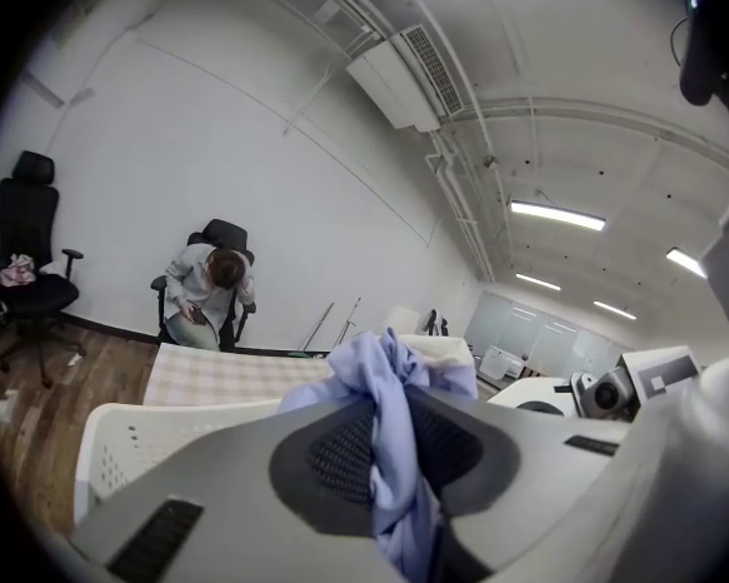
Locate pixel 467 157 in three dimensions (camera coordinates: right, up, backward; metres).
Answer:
(1.280, 1.765, -1.931)

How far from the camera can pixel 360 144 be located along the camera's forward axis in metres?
1.70

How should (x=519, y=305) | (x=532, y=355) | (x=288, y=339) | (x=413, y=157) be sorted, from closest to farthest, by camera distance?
(x=288, y=339) < (x=413, y=157) < (x=532, y=355) < (x=519, y=305)

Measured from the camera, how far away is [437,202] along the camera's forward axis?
2.88m

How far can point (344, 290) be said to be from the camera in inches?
87.96

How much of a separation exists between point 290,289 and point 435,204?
2.62 meters

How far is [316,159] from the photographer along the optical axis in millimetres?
1514

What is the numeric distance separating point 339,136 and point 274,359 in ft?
6.43

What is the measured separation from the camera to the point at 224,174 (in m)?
1.11

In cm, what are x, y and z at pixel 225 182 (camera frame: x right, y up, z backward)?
(-104.1, 80.6, -114.0)

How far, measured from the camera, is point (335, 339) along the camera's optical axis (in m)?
2.38

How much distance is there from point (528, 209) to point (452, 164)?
1.09 metres

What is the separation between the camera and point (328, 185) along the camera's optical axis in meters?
1.68

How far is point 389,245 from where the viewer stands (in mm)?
2491

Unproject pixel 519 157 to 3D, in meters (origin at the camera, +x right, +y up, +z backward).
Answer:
(2.038, 1.864, -1.733)

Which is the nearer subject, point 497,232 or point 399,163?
point 399,163

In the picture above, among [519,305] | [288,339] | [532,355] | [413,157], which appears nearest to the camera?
[288,339]

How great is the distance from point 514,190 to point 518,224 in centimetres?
113.1

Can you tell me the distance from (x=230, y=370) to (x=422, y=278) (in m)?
3.17

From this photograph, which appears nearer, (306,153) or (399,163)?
(306,153)

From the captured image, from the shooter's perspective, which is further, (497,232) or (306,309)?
(497,232)

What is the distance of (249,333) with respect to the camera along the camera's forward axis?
1.65m

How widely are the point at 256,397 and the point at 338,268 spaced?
172.8 cm
